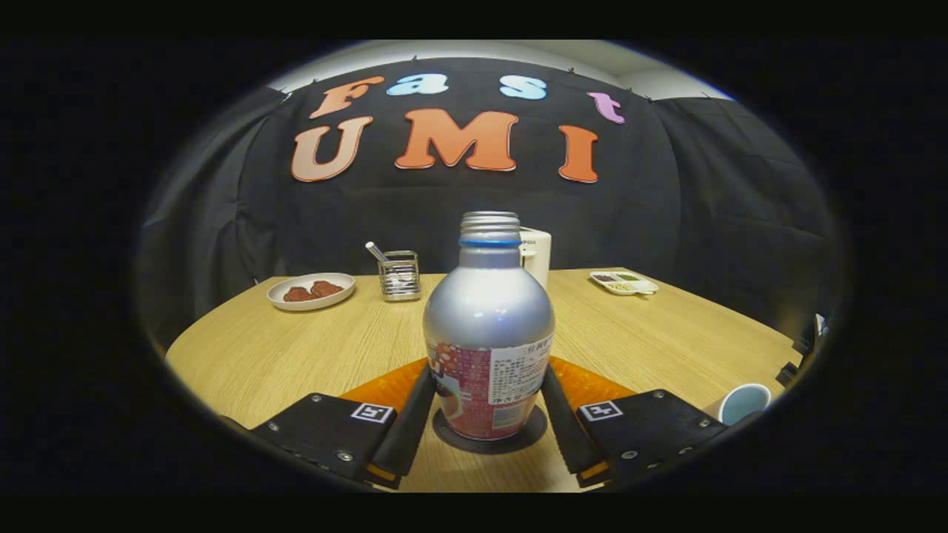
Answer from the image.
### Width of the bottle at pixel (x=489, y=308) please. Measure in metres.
roughly 0.059 m

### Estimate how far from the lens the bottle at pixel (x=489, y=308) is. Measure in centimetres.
roughly 9.6 cm

